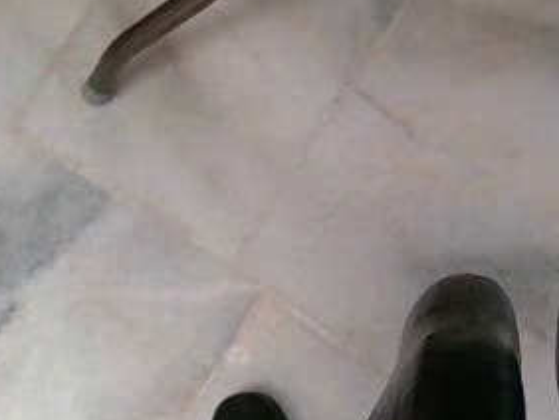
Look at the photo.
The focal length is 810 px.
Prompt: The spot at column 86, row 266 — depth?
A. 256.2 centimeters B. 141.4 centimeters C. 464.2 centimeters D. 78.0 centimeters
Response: D.

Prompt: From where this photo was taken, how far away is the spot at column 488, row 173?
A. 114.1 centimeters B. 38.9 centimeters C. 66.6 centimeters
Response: C.

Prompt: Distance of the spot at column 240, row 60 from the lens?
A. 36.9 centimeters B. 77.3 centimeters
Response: B.

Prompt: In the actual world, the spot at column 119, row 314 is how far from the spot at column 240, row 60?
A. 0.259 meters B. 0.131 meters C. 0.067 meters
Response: A.

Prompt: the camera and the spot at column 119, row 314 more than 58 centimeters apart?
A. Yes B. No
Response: A.

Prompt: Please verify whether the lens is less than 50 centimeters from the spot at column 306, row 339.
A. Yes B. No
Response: B.

